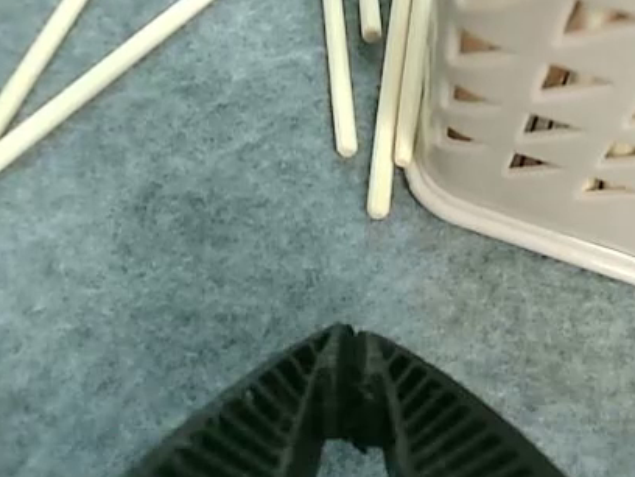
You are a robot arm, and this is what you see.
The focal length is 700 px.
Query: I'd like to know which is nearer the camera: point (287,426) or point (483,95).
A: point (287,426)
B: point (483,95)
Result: A: point (287,426)
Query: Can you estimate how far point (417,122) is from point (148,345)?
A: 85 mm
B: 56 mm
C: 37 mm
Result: A: 85 mm
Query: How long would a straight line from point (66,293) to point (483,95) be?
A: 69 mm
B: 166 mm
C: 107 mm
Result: C: 107 mm
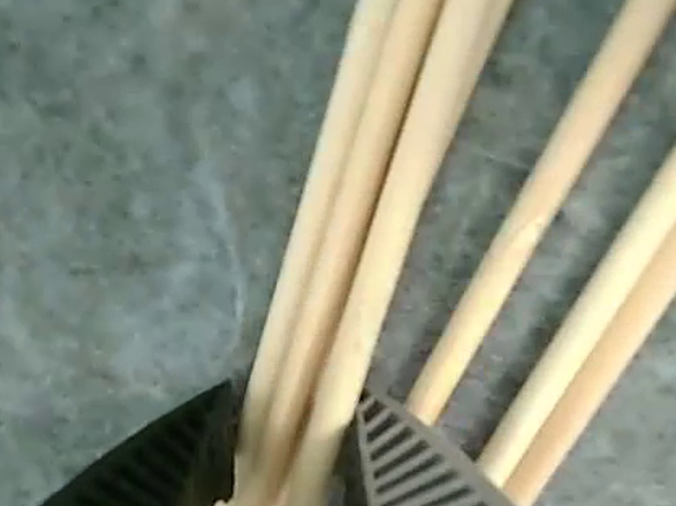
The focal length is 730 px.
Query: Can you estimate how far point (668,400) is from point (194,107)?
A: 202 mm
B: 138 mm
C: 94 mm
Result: C: 94 mm
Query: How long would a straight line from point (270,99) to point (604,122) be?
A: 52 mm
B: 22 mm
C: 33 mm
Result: A: 52 mm
